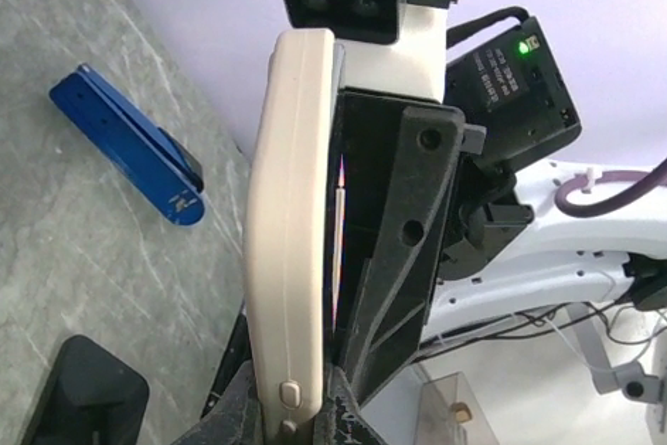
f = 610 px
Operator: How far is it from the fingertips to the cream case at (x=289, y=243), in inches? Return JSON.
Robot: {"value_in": 2.2}
